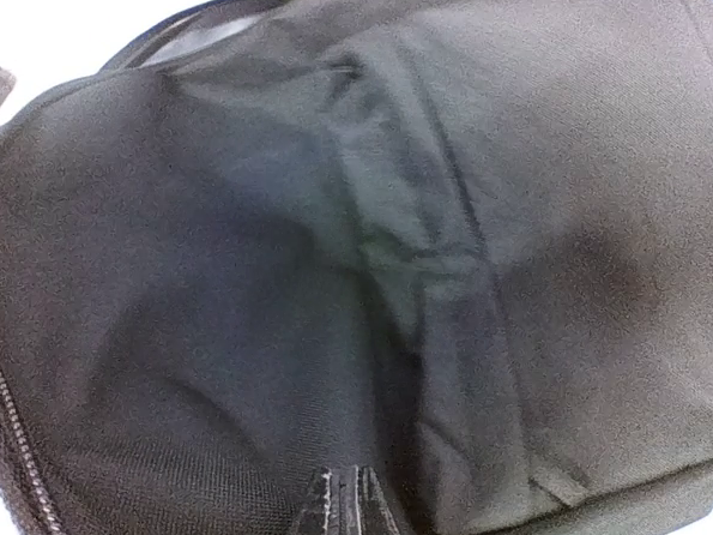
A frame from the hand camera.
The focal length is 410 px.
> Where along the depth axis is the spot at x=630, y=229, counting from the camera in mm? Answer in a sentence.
The distance between the lens and the spot at x=630, y=229 is 201 millimeters.
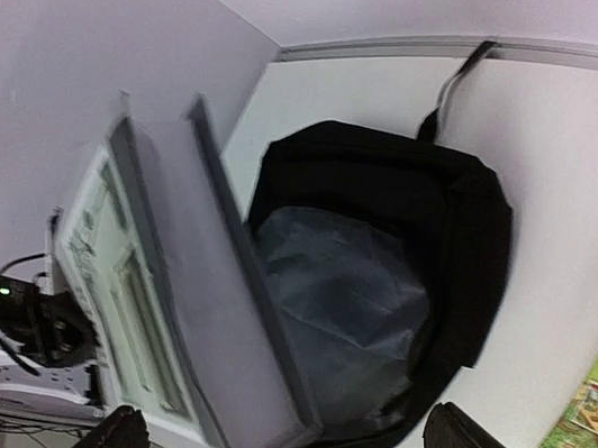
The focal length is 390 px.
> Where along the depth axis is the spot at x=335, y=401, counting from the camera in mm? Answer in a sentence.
The distance between the lens and the spot at x=335, y=401 is 404 millimeters.
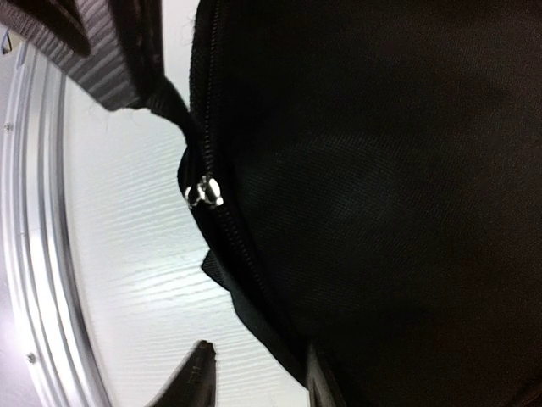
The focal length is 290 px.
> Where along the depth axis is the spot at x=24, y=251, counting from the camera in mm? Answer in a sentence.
The distance between the lens and the spot at x=24, y=251 is 212 millimeters.
